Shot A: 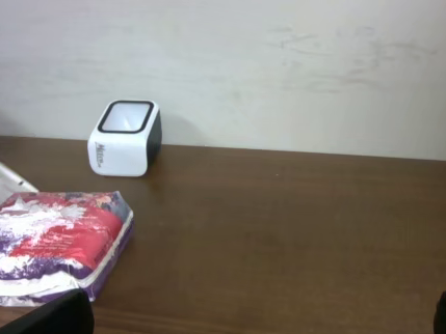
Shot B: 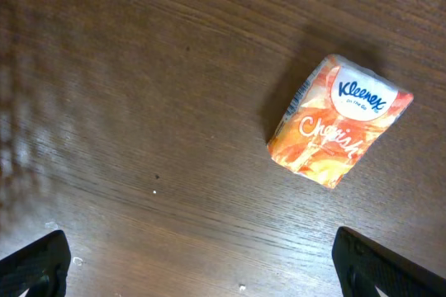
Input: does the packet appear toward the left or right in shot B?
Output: right
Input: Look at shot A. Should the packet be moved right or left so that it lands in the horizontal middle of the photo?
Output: right
